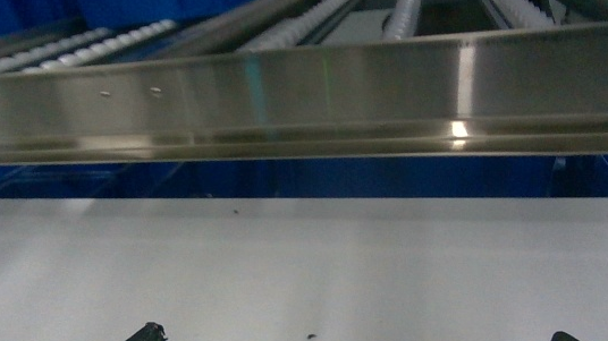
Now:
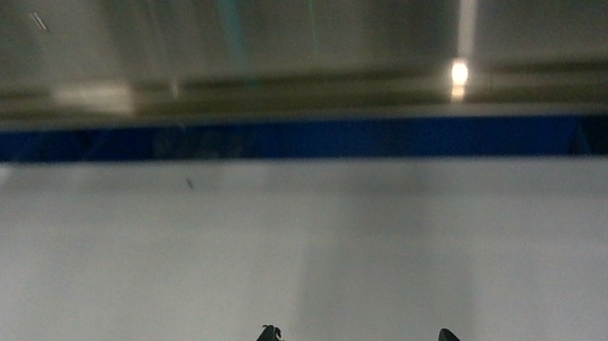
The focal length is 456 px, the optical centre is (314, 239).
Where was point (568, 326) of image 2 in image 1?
[496, 274]
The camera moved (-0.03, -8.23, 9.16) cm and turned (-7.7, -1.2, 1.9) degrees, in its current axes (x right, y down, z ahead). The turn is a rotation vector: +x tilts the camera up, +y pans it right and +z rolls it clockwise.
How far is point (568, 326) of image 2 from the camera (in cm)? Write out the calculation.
Match in image 1: (496, 274)
Lens distortion: small
With the camera's turn undone = (496, 274) rotated by (7.7, 1.2, -1.9) degrees = (507, 206)
Disparity in y = 206 - 326 = -120 px
Pixels from centre = 206 - 239 = -33 px
Depth = (focal length · move down - pixels from centre · move ahead) / disparity = (456 · (-8.23) - (-33) · 9.16) / (-120) = (-3752.88 - (-302.28)) / (-120) = -3450.6 / (-120) = 28.8 cm
